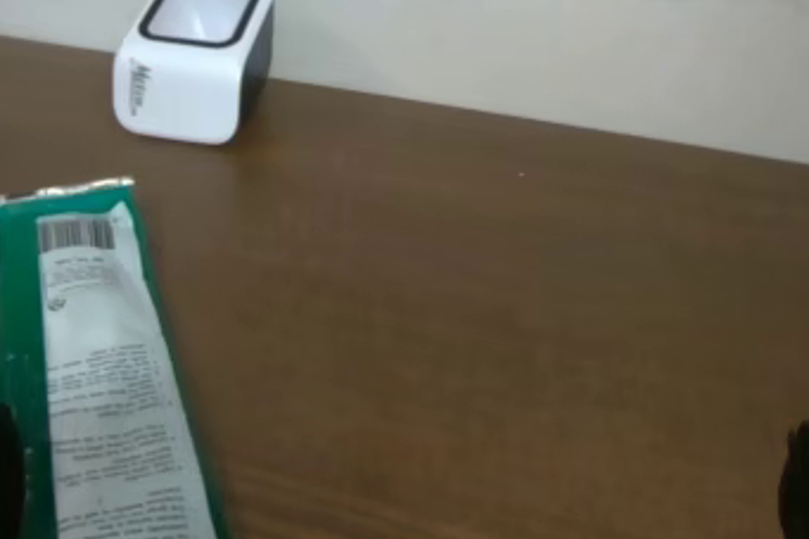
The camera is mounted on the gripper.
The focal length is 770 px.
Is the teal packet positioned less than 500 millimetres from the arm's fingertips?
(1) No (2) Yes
(2) Yes
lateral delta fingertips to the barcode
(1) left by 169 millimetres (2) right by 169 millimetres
(1) left by 169 millimetres
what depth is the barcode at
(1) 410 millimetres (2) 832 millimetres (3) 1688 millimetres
(1) 410 millimetres
